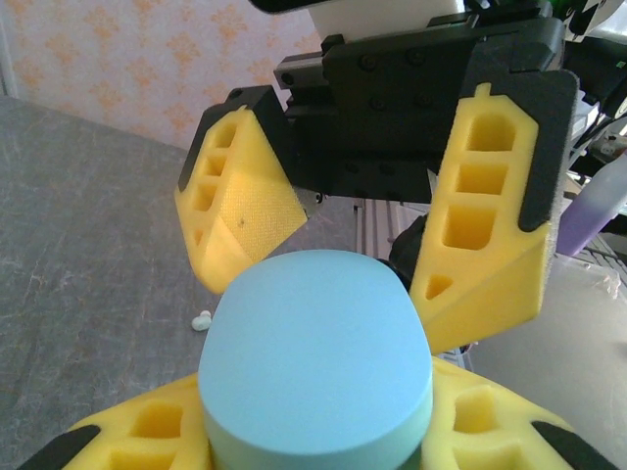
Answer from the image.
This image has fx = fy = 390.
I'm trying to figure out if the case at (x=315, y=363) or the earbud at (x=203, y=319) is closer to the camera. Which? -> The case is closest.
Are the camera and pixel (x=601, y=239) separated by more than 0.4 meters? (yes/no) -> Yes
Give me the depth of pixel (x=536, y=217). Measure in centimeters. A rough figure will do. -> That's 8 centimeters.
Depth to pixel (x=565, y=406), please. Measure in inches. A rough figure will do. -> Its depth is about 19 inches.
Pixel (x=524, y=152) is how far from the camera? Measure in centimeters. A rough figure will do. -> 8 centimeters from the camera.
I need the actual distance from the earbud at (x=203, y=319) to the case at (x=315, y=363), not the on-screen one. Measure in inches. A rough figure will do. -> Somewhere around 15 inches.
